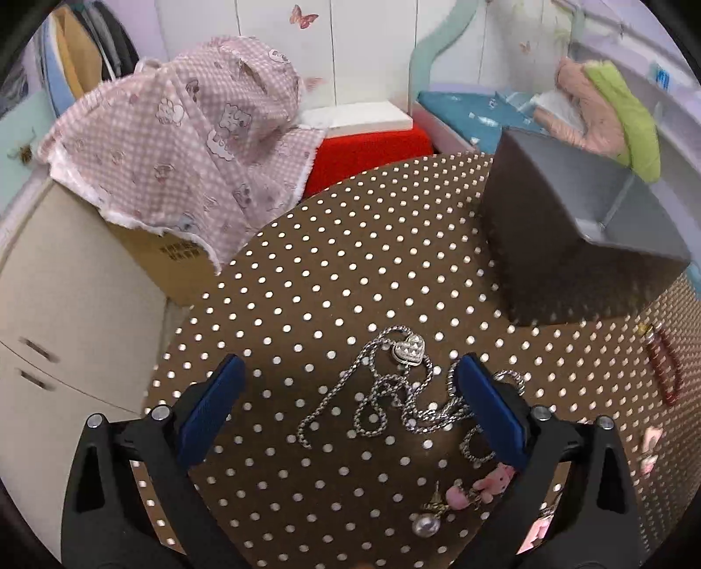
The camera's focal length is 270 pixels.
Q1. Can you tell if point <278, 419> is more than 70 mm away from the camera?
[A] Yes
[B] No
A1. A

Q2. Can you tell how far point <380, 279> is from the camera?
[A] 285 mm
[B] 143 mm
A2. B

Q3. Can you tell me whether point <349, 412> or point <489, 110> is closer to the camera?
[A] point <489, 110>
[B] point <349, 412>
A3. B

